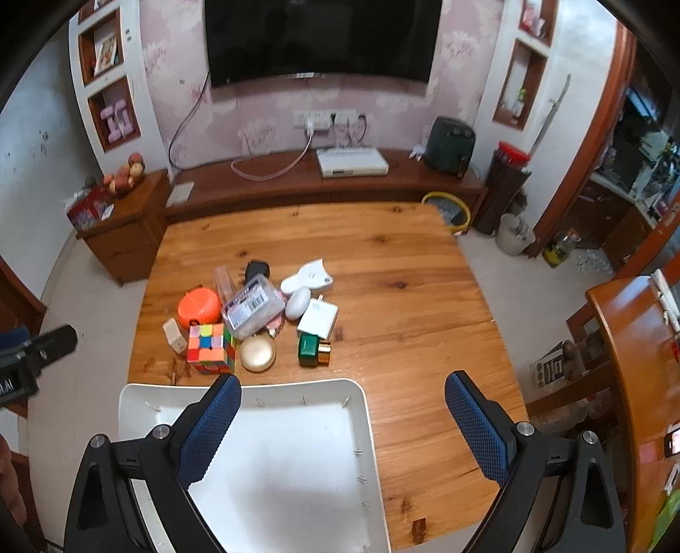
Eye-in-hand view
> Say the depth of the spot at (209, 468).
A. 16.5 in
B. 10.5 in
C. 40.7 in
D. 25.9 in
B
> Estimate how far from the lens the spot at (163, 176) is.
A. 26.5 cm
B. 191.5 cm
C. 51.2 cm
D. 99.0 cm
D
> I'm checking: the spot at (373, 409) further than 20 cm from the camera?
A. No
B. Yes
B
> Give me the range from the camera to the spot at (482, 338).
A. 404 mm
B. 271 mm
A
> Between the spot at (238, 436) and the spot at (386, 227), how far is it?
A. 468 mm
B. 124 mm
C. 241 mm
A
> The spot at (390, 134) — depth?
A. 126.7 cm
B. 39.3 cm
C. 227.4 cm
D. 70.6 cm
A
